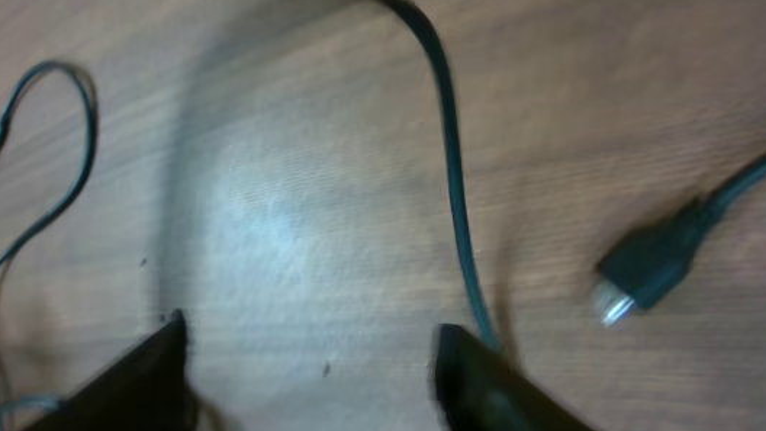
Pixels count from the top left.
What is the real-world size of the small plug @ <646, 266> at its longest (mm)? 51 mm
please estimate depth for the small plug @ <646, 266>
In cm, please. 16.5 cm
